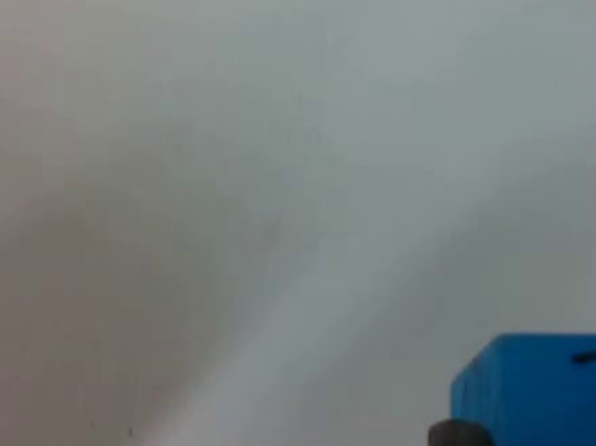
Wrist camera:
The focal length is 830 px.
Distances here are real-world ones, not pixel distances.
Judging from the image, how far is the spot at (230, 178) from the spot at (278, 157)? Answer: 0.7 inches
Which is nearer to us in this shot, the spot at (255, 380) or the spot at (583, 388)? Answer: the spot at (583, 388)
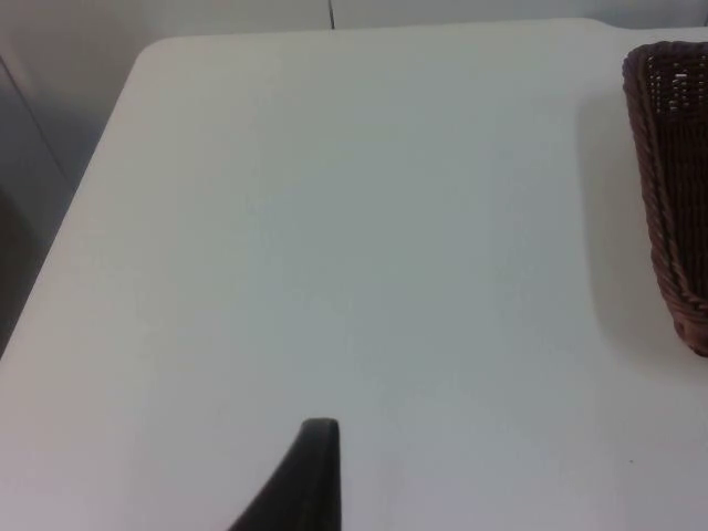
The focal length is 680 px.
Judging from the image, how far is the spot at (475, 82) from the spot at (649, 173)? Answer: 9.8 inches
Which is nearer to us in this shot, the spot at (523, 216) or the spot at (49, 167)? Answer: the spot at (523, 216)
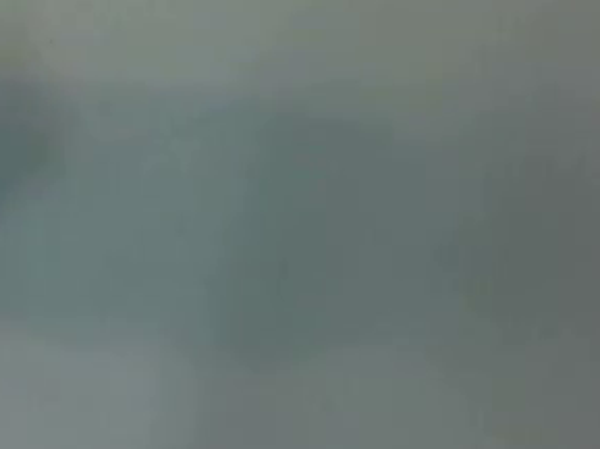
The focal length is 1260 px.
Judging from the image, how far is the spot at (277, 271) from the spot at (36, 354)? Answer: 2.5 inches
